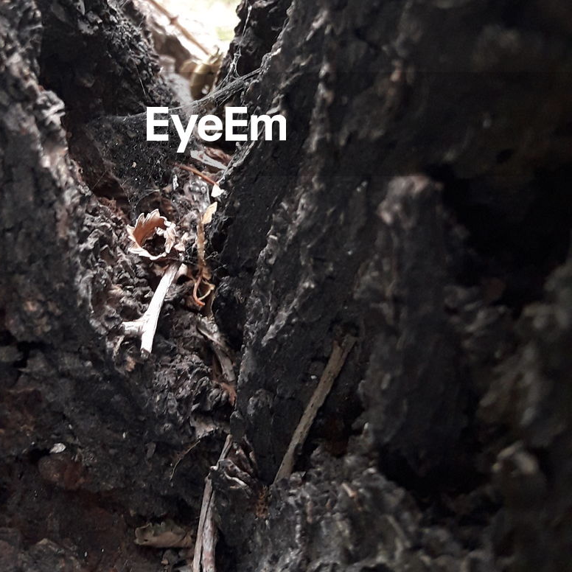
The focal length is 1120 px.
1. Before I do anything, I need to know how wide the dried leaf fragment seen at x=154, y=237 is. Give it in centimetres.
1.6 cm
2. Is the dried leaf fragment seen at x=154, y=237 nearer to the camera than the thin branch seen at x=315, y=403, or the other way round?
Closer: the thin branch
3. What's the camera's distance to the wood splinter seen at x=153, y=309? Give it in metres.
I'd say 0.278 m.
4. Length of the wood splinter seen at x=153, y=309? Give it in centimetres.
It's about 2.4 cm long.
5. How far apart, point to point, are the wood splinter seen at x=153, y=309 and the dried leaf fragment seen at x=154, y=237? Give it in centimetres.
They're about 3.6 cm apart.
